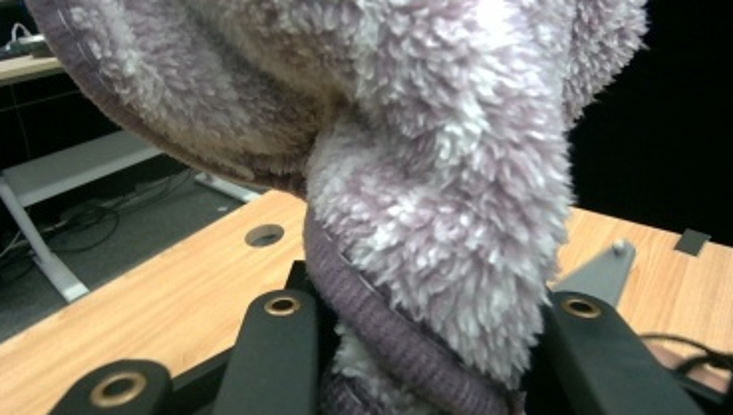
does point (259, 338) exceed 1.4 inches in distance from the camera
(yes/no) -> Yes.
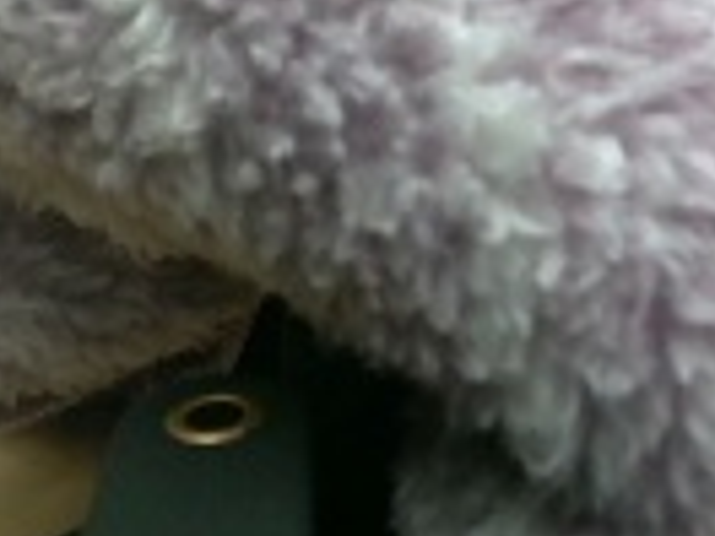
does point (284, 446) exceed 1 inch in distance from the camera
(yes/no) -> Yes.
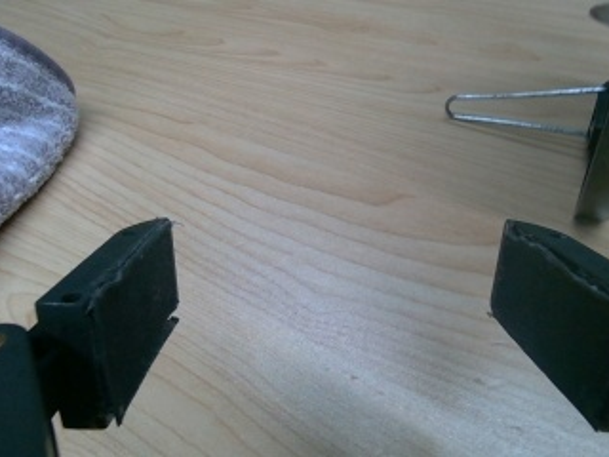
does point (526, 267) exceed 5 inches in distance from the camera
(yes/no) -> No.
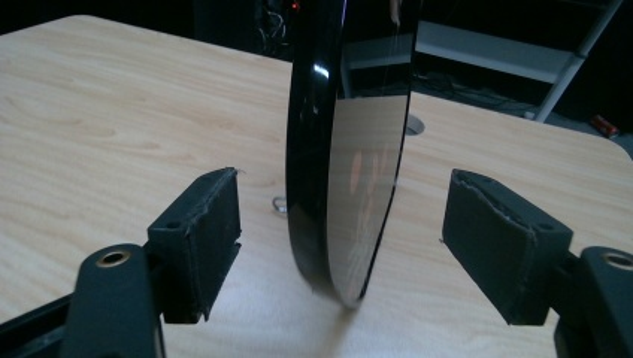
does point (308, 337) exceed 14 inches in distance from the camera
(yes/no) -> No.
